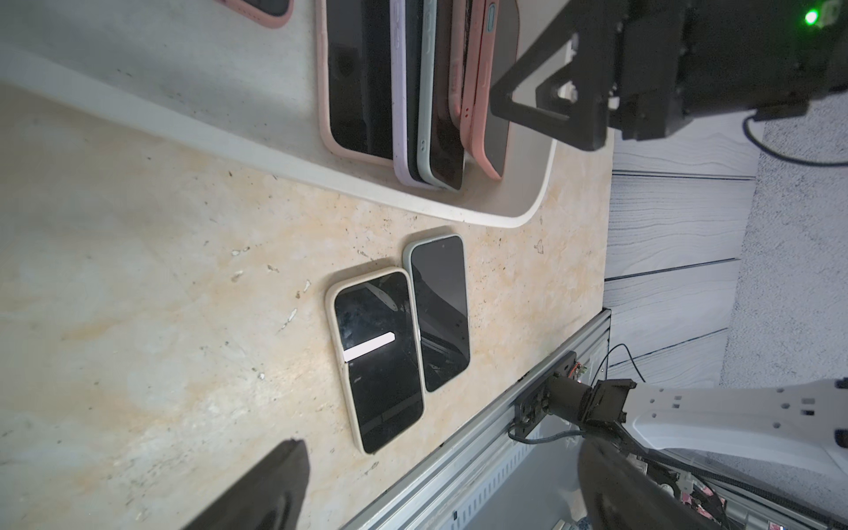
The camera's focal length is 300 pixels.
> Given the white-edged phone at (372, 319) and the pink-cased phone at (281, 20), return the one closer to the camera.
The pink-cased phone
